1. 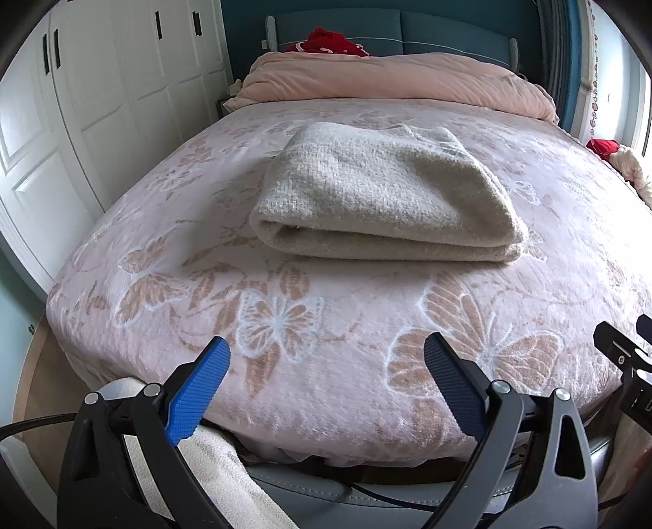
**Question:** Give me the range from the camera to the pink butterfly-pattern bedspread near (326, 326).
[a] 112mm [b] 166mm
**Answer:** [b] 166mm

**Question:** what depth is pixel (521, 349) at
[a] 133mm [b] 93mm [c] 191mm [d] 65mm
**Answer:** [a] 133mm

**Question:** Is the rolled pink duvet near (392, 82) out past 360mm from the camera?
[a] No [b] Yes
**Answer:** [b] Yes

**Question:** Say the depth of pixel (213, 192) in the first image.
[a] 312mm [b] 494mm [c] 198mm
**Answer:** [a] 312mm

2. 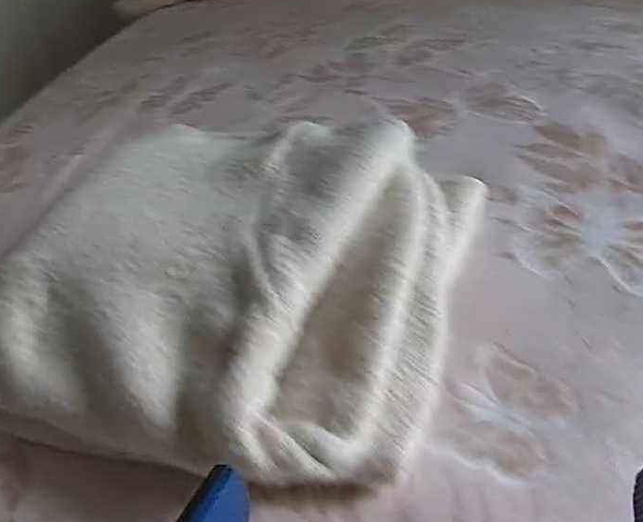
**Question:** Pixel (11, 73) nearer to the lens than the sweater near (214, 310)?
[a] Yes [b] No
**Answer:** [b] No

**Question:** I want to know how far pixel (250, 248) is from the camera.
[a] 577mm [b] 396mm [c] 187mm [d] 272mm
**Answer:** [d] 272mm

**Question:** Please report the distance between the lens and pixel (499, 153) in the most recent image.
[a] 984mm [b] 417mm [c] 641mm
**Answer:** [b] 417mm

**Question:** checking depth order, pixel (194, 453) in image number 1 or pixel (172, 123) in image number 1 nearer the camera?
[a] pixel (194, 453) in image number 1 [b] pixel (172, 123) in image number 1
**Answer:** [a] pixel (194, 453) in image number 1

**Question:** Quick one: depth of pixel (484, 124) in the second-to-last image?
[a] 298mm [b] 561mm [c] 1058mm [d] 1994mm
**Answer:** [b] 561mm

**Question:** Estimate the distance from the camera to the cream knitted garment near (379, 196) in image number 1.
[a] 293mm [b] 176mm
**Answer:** [b] 176mm

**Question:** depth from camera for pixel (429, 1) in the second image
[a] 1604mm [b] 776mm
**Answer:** [b] 776mm

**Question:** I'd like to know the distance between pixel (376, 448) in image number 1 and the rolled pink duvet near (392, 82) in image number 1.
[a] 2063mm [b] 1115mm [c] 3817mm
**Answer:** [b] 1115mm

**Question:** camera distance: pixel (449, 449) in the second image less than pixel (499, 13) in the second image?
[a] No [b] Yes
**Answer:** [b] Yes

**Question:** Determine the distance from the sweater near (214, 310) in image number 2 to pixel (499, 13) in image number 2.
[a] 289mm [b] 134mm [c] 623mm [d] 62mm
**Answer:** [c] 623mm

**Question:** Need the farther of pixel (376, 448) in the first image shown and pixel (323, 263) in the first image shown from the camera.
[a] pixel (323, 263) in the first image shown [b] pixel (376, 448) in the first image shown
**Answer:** [a] pixel (323, 263) in the first image shown

